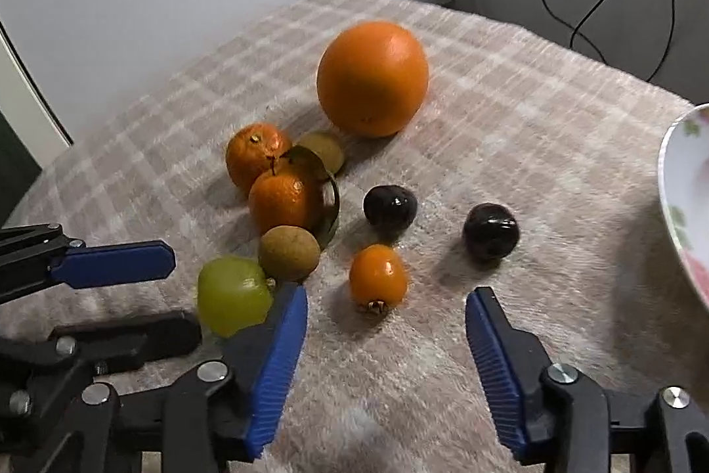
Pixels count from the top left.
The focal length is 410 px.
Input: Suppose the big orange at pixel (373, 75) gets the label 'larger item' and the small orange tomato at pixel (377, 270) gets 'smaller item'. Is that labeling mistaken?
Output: no
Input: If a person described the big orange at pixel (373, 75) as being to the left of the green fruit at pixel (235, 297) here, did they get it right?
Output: no
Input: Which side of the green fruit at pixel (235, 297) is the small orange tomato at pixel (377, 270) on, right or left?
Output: right
